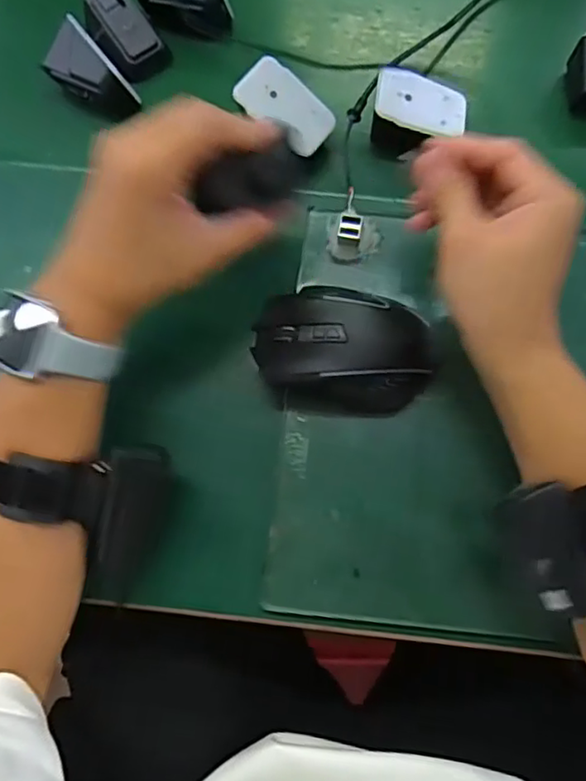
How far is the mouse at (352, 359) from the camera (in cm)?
39.6
